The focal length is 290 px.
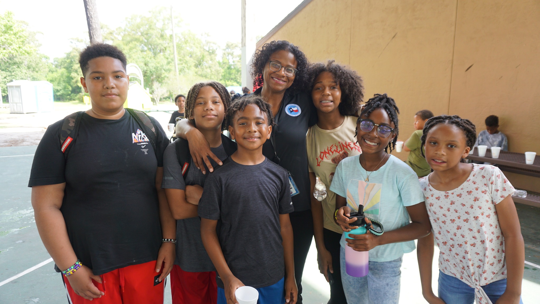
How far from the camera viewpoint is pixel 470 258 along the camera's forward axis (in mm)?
1608

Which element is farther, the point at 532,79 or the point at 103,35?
the point at 103,35

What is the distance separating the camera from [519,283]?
149cm

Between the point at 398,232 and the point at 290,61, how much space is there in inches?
54.8

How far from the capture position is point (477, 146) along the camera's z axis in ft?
18.3

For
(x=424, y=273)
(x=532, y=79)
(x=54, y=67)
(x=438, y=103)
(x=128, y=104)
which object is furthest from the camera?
(x=54, y=67)

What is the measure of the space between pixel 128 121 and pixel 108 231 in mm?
628

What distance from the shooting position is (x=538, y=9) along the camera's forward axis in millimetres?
5273

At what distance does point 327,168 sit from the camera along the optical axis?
2088mm

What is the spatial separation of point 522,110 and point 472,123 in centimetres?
549

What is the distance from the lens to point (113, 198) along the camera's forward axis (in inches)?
62.9

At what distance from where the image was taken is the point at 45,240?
1.52 metres

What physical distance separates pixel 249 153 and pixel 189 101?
602mm

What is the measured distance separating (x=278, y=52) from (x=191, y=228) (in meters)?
1.42

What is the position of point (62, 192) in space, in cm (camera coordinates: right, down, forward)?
(-110, 21, 154)

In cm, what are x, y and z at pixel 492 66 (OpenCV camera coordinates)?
(456, -175, 598)

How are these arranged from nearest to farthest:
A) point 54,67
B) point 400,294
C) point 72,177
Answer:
point 72,177, point 400,294, point 54,67

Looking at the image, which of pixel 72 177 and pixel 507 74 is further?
pixel 507 74

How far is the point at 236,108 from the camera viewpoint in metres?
1.81

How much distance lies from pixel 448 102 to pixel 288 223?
21.8 feet

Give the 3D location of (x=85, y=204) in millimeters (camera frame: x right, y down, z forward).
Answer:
(-990, 282, 1563)

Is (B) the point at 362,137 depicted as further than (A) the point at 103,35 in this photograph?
No

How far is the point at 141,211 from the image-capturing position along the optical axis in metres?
1.70
